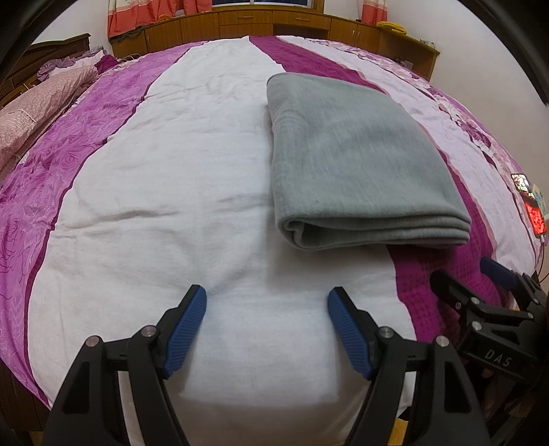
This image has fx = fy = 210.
- which is deeper pixel (x=291, y=258) or pixel (x=265, y=61)
- Pixel (x=265, y=61).
- Distance from pixel (x=113, y=261) to pixel (x=162, y=85) in inches? Spell it out.
- Sixteen inches.
- which one closer to camera, pixel (x=355, y=155) or pixel (x=149, y=118)?
- Pixel (x=355, y=155).
- Next: pixel (x=162, y=85) or pixel (x=199, y=133), which is closer to the camera?
- Pixel (x=199, y=133).
- please estimate depth for pixel (x=113, y=261)
Report lengths in inches. Spell it out.
- Four inches.
